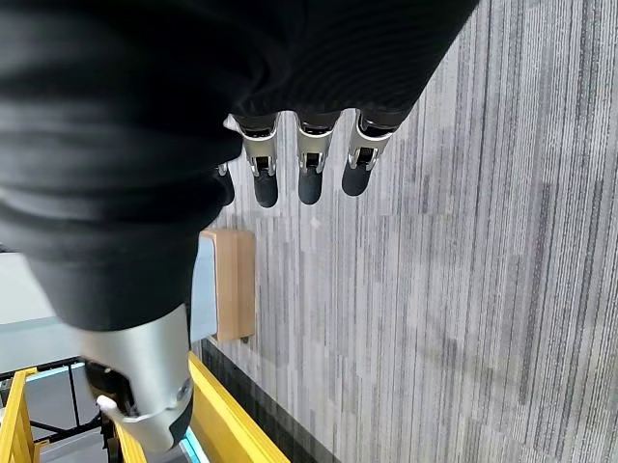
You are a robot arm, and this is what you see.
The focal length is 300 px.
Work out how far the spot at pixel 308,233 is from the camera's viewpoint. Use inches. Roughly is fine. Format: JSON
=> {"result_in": 33}
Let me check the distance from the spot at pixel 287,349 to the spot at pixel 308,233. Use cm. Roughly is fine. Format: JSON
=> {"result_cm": 39}
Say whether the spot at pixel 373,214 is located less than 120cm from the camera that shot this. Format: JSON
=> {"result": true}
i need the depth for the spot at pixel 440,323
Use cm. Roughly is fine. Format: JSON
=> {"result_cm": 59}
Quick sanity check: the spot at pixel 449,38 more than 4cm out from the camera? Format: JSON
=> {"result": true}
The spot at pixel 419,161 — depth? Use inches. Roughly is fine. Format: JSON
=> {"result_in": 22}
